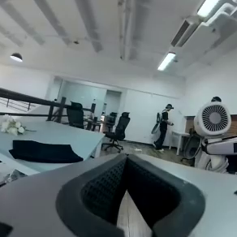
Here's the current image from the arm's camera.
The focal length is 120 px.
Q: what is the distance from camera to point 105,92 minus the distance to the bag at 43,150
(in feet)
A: 18.2
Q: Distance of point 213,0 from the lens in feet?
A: 3.1
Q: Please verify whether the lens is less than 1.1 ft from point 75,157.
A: Nope.
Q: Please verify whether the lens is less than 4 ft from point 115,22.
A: Nope.
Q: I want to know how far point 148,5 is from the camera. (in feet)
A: 6.4
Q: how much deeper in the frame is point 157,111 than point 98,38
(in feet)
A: 3.4
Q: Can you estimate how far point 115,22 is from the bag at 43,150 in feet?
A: 12.3
